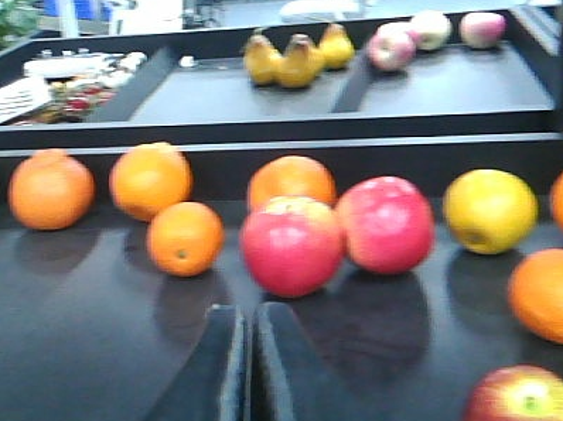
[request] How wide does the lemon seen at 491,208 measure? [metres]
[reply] Around 0.086 m.
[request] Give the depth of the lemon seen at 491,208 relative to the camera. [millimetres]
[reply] Around 668 mm.
